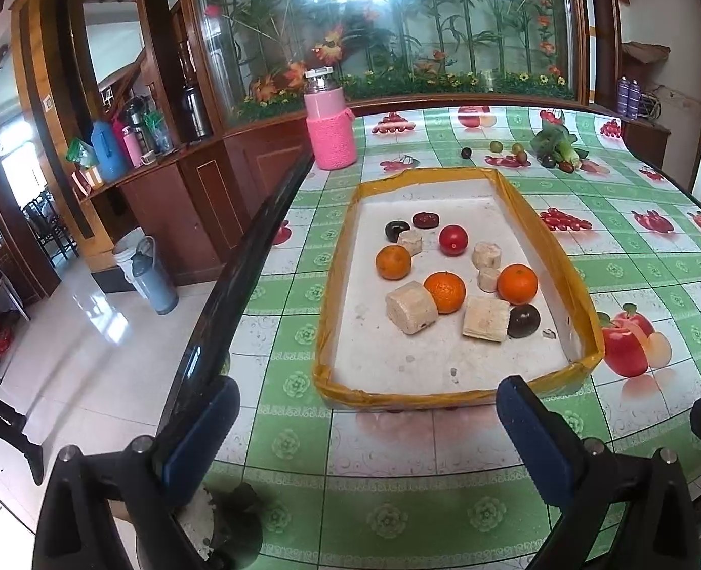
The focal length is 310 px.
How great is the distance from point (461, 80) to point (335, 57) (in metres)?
0.567

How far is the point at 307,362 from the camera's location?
23.7 cm

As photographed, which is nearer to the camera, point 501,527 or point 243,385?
point 501,527

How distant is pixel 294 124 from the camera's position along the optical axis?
1.228 meters

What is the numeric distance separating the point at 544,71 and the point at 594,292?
1.491 meters

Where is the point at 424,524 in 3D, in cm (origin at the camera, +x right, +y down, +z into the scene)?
(4.0, 13.5, 13.4)

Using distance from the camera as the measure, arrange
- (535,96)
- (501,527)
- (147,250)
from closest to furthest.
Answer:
(501,527)
(535,96)
(147,250)

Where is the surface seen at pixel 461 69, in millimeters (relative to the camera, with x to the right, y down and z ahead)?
(489, -983, 1102)

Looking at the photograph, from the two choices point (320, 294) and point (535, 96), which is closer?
point (320, 294)

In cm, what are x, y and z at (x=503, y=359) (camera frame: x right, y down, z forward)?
(11.0, 5.4, 20.1)

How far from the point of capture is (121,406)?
1.095 m

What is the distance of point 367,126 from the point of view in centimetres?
63.3

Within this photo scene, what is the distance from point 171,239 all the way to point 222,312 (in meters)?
1.478

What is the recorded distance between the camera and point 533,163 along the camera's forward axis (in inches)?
18.14

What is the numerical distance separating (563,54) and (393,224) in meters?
1.592

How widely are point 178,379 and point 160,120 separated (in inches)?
61.56

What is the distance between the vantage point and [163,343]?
1.356 m

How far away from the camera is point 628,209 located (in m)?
0.321

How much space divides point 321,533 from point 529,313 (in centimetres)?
20.6

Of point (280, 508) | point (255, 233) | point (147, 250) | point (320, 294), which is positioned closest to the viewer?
point (280, 508)

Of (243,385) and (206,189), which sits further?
(206,189)

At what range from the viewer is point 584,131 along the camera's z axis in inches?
20.76

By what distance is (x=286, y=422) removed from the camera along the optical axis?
0.655 ft
